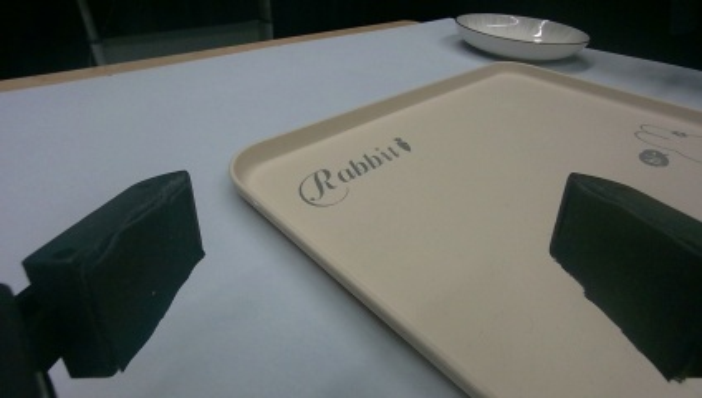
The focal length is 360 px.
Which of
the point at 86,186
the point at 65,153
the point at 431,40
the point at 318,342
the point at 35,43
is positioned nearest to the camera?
the point at 318,342

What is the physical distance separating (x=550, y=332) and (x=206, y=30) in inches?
70.12

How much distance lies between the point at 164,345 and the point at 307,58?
1.210 feet

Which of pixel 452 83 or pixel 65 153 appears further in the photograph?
pixel 452 83

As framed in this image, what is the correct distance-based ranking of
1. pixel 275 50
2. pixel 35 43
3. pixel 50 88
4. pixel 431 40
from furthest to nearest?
1. pixel 35 43
2. pixel 431 40
3. pixel 275 50
4. pixel 50 88

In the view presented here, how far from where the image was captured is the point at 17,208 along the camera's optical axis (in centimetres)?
18.4

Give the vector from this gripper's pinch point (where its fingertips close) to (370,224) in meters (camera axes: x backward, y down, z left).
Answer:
(-0.076, 0.007, 0.000)

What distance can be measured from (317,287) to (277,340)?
29mm

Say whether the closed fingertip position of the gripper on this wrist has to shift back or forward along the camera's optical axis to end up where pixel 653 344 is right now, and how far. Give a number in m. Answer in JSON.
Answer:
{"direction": "back", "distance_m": 0.048}

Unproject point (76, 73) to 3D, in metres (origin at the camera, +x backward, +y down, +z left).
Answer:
(-0.371, -0.130, 0.284)

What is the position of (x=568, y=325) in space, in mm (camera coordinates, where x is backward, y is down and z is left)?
(-145, 52, -89)

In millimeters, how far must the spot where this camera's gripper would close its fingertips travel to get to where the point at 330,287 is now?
57

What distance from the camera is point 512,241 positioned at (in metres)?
0.184

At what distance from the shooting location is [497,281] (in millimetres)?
162

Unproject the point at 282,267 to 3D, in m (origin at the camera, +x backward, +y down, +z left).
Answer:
(-0.163, 0.032, 0.030)

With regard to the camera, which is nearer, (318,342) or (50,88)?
(318,342)

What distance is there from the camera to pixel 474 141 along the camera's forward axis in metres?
0.271

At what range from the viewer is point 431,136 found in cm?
27.3

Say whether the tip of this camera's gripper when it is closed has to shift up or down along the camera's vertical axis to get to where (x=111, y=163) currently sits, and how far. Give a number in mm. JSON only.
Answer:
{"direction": "up", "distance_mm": 28}

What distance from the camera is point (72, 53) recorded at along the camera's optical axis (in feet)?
4.281

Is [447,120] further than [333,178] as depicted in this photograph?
Yes

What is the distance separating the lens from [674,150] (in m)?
0.280

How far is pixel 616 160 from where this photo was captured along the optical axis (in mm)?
261

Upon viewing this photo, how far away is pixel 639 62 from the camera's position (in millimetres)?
509

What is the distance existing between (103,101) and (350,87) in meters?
0.215

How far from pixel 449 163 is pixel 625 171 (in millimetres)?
126

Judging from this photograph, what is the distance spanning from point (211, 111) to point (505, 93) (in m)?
0.282
